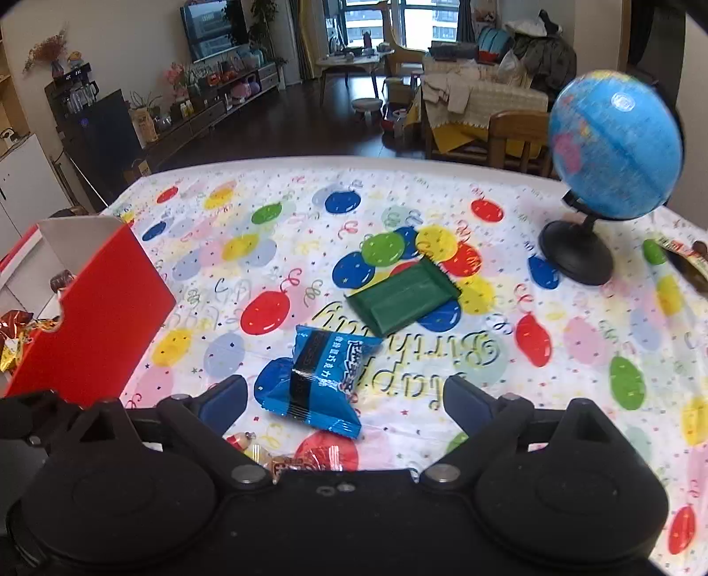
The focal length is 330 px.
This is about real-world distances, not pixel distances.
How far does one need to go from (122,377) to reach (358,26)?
5.045 m

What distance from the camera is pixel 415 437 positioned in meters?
0.206

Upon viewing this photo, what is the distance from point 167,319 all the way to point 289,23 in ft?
15.384

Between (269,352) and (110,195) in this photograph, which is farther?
(110,195)

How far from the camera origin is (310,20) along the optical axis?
3287 mm

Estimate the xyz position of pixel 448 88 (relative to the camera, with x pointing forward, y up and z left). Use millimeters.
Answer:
(1386, 1092, -516)

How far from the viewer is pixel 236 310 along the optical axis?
298 mm

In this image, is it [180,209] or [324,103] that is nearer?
[180,209]

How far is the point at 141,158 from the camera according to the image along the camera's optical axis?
6.156 ft

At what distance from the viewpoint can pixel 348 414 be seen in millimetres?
201

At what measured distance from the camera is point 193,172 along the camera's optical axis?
524 mm

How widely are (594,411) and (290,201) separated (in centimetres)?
39.9

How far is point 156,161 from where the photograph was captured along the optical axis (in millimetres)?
2063

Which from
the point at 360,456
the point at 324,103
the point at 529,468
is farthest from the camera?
the point at 324,103

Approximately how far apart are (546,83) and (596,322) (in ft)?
5.767

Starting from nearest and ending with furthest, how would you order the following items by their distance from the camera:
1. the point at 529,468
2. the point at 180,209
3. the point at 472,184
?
the point at 529,468, the point at 472,184, the point at 180,209

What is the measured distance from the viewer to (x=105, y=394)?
0.228 metres

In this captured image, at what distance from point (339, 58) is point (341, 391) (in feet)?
11.876

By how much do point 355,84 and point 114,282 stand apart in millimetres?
4049

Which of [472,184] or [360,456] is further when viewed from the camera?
[472,184]

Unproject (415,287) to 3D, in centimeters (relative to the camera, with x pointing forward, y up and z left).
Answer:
(28.1, 1.2, -5.9)

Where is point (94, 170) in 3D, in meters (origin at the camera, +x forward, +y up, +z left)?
(1.617, 0.891, 1.722)

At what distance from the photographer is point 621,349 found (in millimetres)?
219
